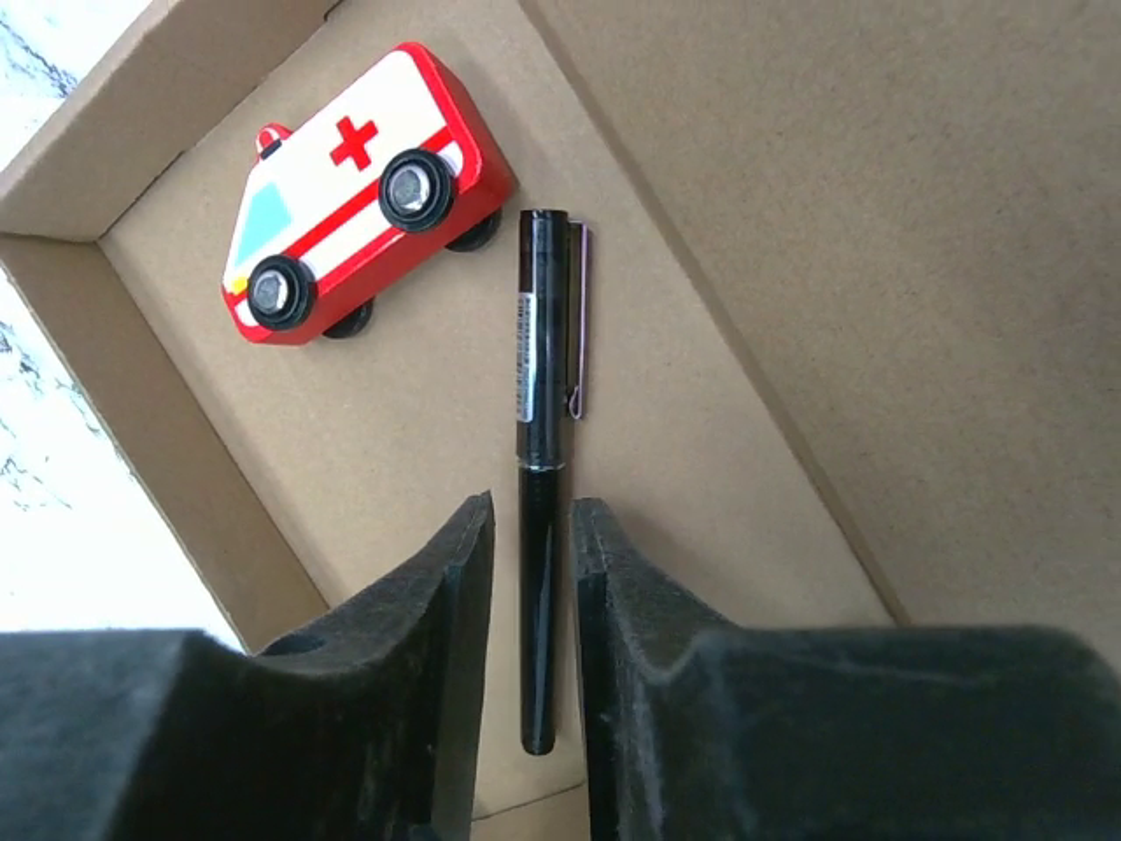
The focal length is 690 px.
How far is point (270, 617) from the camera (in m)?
0.171
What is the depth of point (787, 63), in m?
0.081
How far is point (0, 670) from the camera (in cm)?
3.3
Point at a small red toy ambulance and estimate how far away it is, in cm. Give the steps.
Pixel: (394, 176)
Edge pixels: (302, 127), (395, 281)
Span in the image = sqrt((395 - 302)^2 + (281 - 127)^2) = 180 px
Physical span ≈ 3.7 cm
Distance from the camera = focal length * physical span / span in the image = 690 * 3.7 / 180 = 14.2 cm
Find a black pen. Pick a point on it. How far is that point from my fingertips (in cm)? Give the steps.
Where the fingertips would meet: pixel (532, 508), depth ≈ 14.9 cm
Black pen: pixel (554, 240), depth ≈ 14.5 cm
Forward = object depth - fingertip depth = 14.5 - 14.9 = -0.4 cm
Right of the fingertips ≈ 0.5 cm
Down from the fingertips ≈ -5.7 cm
Distance = sqrt(forward^2 + right^2 + down^2) = sqrt((-0.4)^2 + 0.5^2 + (-5.7)^2) = 5.7 cm
